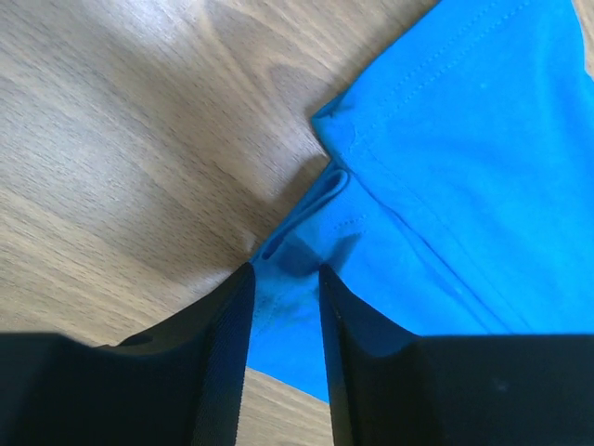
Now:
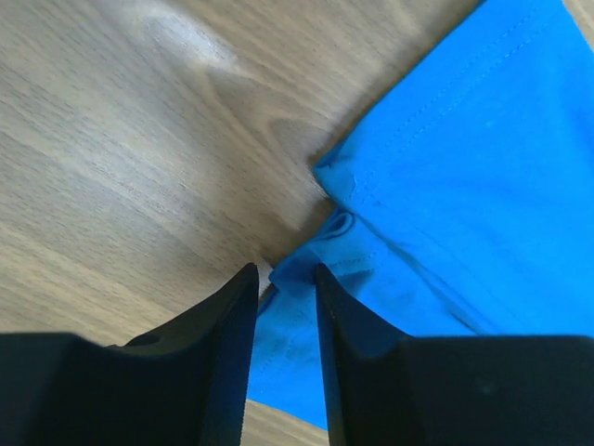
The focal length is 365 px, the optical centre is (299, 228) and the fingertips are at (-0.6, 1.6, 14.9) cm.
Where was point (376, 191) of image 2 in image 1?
[373, 147]
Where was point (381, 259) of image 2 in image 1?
[374, 222]
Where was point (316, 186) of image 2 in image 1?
[312, 139]
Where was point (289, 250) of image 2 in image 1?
[280, 207]
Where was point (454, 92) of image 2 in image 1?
[454, 50]
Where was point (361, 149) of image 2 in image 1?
[362, 100]
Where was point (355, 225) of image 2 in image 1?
[349, 183]
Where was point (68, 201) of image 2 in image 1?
[38, 137]
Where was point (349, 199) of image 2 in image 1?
[348, 152]
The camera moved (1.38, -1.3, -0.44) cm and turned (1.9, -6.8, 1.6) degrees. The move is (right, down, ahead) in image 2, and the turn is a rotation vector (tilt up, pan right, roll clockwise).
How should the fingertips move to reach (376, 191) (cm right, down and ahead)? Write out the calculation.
In image 1: (373, 147)
Lens distortion: small
Corrected for the turn = (373, 147) rotated by (-1.9, 6.8, -1.6) degrees = (417, 155)
Disparity in x = 417 − 376 = 41 px
Pixels from centre = 417 − 299 = 118 px
Depth = (focal length × move right − pixels from centre × move ahead) / disparity = (365 × 1.38 − 118 × (-0.44)) / 41 = (503.7 − (-51.92)) / 41 = 555.62 / 41 = 13.6 cm
Right of the camera = (x − centre x) × depth / focal length = (376 − 299) × 13.6 / 365 = 2.9 cm
Down from the camera = (y − centre y) × depth / focal length = (191 − 228) × 13.6 / 365 = -1.4 cm
From the fingertips = (right, down, depth) − fingertips = (2.9, -1.4, 13.6) − (-0.6, 1.6, 14.9) = (3.5, -3.0, -1.3) cm
Between the fingers? no
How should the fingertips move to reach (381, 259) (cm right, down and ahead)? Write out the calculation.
In image 1: (374, 222)
Lens distortion: small
Corrected for the turn = (374, 222) rotated by (-1.9, 6.8, -1.6) degrees = (420, 231)
Disparity in x = 420 − 381 = 39 px
Pixels from centre = 420 − 299 = 121 px
Depth = (focal length × move right − pixels from centre × move ahead) / disparity = (365 × 1.38 − 121 × (-0.44)) / 39 = (503.7 − (-53.24)) / 39 = 556.94 / 39 = 14.3 cm
Right of the camera = (x − centre x) × depth / focal length = (381 − 299) × 14.3 / 365 = 3.2 cm
Down from the camera = (y − centre y) × depth / focal length = (259 − 228) × 14.3 / 365 = 1.2 cm
From the fingertips = (right, down, depth) − fingertips = (3.2, 1.2, 14.3) − (-0.6, 1.6, 14.9) = (3.8, -0.4, -0.6) cm
Between the fingers? maybe
